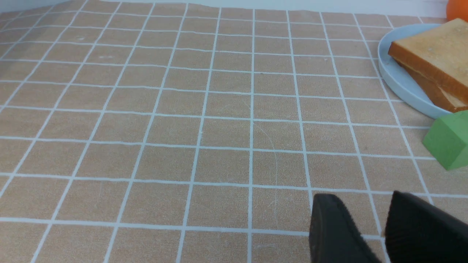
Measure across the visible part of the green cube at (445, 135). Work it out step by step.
Actual size ~ 4.5 cm
Opposite edges: (445, 115), (445, 168)
Apparent size = 168 - 115 = 53 px
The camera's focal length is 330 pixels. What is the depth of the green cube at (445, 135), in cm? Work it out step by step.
Distance = focal length * actual size / apparent size = 330 * 4.5 / 53 = 28.0 cm
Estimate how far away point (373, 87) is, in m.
0.357
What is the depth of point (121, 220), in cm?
24.1
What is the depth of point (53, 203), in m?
0.248
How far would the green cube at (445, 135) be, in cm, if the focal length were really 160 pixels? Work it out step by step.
Distance = focal length * actual size / apparent size = 160 * 4.5 / 53 = 13.6 cm
